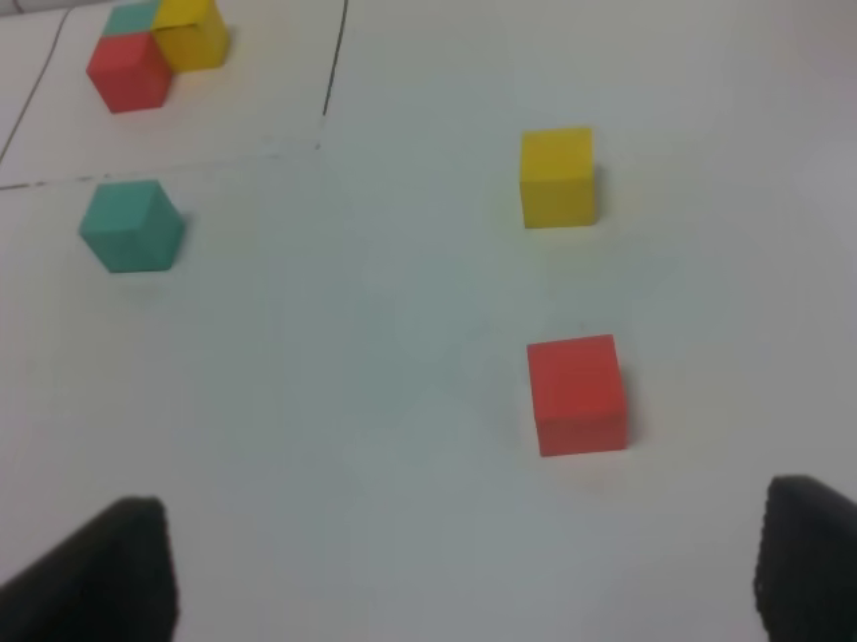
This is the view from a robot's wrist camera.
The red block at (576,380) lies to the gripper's right.
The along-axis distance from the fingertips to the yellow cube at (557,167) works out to 345 millimetres.
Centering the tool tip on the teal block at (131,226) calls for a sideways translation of 167 millimetres left.
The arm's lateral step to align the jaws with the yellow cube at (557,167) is 77 millimetres right.
